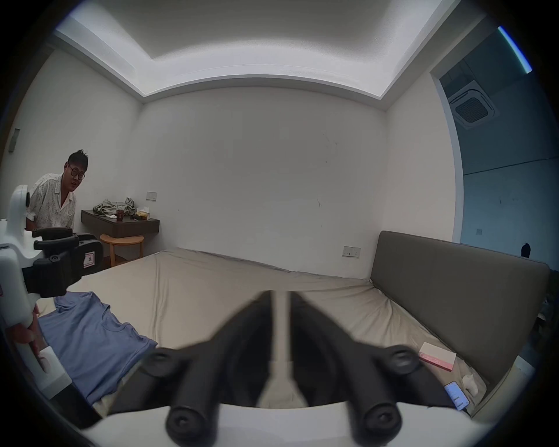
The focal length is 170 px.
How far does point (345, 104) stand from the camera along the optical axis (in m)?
1.390

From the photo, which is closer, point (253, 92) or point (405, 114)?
point (405, 114)

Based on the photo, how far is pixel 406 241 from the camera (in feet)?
3.222

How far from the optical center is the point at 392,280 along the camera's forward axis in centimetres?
105.5

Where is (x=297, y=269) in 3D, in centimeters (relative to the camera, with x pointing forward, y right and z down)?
(149.1, 16.5, 42.2)

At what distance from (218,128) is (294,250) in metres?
1.448

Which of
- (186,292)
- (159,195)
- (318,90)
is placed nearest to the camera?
(186,292)

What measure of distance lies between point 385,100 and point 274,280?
209.5 centimetres

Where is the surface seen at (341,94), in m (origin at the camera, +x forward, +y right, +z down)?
(1.336, 0.663, -1.384)

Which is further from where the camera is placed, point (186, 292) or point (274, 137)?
point (274, 137)

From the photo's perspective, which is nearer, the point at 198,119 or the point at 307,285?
the point at 307,285

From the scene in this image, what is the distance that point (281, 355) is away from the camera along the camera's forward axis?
0.471m

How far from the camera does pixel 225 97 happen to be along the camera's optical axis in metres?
1.429

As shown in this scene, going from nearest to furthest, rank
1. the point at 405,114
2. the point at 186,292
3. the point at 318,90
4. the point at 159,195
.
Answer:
the point at 186,292 < the point at 405,114 < the point at 318,90 < the point at 159,195

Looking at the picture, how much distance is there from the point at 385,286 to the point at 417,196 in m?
0.769

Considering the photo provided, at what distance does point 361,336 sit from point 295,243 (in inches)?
38.55

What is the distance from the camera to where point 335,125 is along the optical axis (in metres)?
1.409

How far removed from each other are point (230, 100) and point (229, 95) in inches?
3.23

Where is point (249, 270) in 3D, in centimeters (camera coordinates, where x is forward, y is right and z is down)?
(130.9, -24.7, 38.0)

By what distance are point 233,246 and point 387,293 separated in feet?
4.618

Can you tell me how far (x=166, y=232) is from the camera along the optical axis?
1.528m

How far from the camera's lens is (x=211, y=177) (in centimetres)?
147.8

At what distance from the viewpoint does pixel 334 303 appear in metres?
0.932
